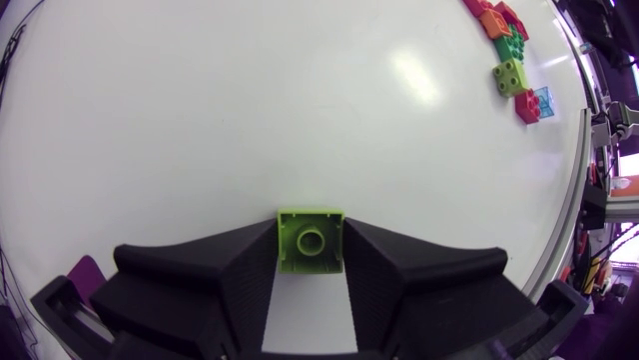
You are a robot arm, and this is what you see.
Q: Distance from camera to the lime green brick at [311, 240]: does it exceed 5.2cm?
A: Yes
Q: What's the distance to the point at [188, 33] from the camera position? Use centimeters.
A: Around 12.8cm.
Q: I'd like to know the distance between the point at [260, 8] and the lime green brick at [311, 240]. Use centimeters.
A: Just about 15.9cm.
Q: At what distance from the camera does the point at [250, 8] appear? Use centimeters.
A: It's 13.5cm away.
